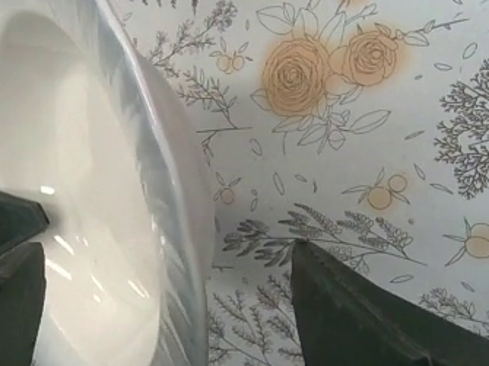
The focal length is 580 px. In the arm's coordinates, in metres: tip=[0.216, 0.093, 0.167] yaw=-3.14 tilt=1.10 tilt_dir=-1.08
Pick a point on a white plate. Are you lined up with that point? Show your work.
White plate: pixel (66, 121)
Spot straight below the gripper: (399, 230)
Error right in the picture ≈ -0.086 m
Error up in the picture ≈ 0.045 m
Picture right, in the arm's axes = (cos(yaw), sin(yaw)) = (cos(-3.14), sin(-3.14)) = (-1.000, -0.002)
Picture up, in the arm's axes = (-sin(yaw), cos(yaw)) = (0.002, -1.000)
Move = error right × picture right + error up × picture up = -0.086 × (-1.000, -0.002) + 0.045 × (0.002, -1.000) = (0.086, -0.045) m
New position = tip + move = (0.216, 0.093) + (0.086, -0.045) = (0.302, 0.048) m
Distance to move = √(0.086² + (-0.045)²) = 0.097 m
Lined up (within 0.02 m)? 0.097 ≥ 0.02, so no
